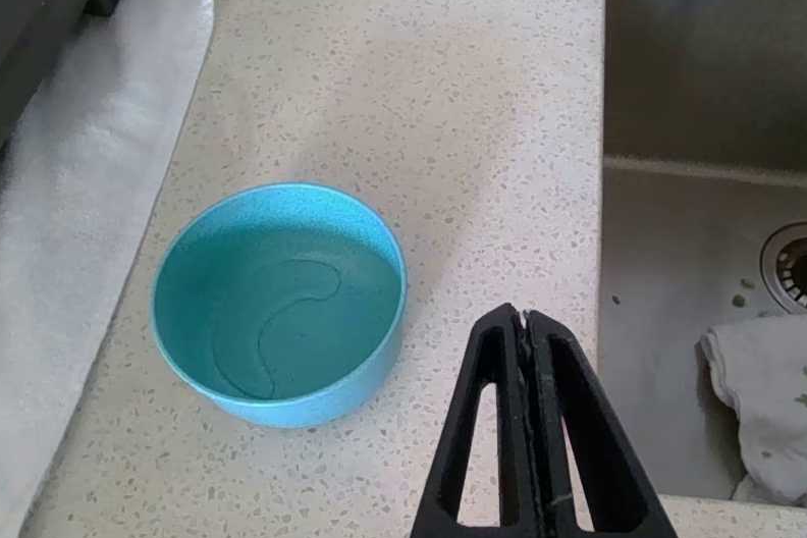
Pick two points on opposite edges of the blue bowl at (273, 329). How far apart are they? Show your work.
Real size ≈ 11.4 cm
Edges: (260, 424), (295, 183)
Apparent size = √((295 - 260)² + (424 - 183)²) = 244 px
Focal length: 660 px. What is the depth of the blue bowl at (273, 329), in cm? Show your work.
Distance from the camera = focal length × real size / apparent size = 660 × 11.4 / 244 = 30.8 cm
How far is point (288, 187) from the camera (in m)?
0.306
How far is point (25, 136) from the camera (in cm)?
38.0
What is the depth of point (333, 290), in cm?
34.3
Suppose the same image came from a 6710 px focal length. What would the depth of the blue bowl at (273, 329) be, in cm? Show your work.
Distance from the camera = focal length × real size / apparent size = 6710 × 11.4 / 244 = 313.5 cm
